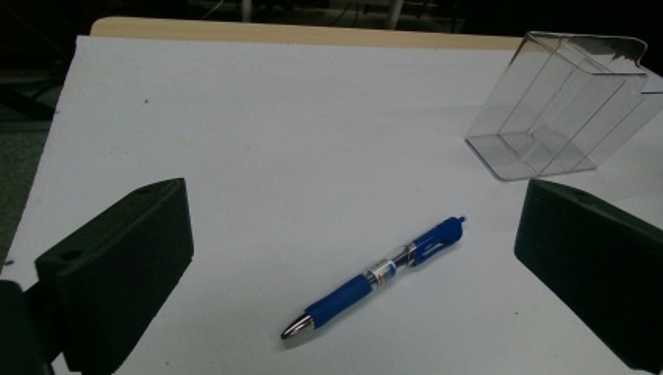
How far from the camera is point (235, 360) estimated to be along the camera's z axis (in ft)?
0.507

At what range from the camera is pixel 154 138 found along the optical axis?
23.8cm

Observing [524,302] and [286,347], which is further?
[524,302]

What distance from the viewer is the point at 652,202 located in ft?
0.988

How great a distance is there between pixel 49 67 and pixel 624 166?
1.503 meters

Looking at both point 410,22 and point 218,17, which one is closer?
point 218,17

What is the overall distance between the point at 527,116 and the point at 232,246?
229 mm

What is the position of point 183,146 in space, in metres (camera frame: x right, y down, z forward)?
(-0.104, -0.029, 0.239)

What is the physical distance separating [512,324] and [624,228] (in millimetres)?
149

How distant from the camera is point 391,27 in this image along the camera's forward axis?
1.664 meters

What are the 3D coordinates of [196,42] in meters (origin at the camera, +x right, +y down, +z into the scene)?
(-0.134, -0.145, 0.338)

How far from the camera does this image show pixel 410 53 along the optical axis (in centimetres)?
41.5

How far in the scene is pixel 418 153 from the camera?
0.283 meters

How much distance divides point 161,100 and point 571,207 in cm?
27.8

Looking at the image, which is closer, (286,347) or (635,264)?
(635,264)

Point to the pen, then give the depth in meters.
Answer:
(376, 277), 0.186 meters

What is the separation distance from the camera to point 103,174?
0.210 meters

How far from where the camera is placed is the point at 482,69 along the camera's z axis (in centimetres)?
42.7
